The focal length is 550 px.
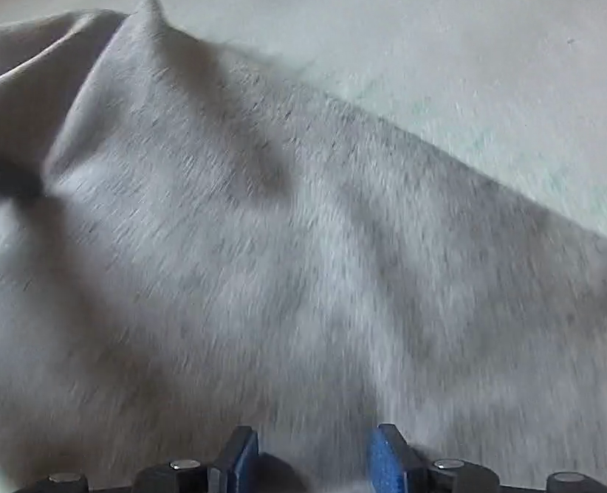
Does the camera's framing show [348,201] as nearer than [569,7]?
Yes

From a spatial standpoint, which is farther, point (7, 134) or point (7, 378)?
point (7, 134)

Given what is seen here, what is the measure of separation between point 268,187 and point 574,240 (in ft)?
0.397

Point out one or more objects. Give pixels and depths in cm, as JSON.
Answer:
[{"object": "mat", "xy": [529, 23], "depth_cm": 29.7}]

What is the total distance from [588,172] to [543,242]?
54mm

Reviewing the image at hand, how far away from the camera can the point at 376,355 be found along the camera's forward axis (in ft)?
0.565

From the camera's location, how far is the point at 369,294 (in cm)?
18.5

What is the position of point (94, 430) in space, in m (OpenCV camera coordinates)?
(-0.069, 0.058, 0.163)

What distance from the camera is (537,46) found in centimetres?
28.1

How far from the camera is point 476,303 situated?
17.8 cm

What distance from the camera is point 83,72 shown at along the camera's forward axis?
273 mm

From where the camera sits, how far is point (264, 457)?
15.7 centimetres

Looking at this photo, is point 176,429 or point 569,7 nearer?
point 176,429

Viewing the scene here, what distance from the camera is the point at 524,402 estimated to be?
0.158 m

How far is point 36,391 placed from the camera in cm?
17.0

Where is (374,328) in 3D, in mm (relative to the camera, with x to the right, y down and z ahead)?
(23, 27, 177)

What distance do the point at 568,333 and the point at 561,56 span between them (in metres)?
0.182

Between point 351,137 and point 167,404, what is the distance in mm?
135
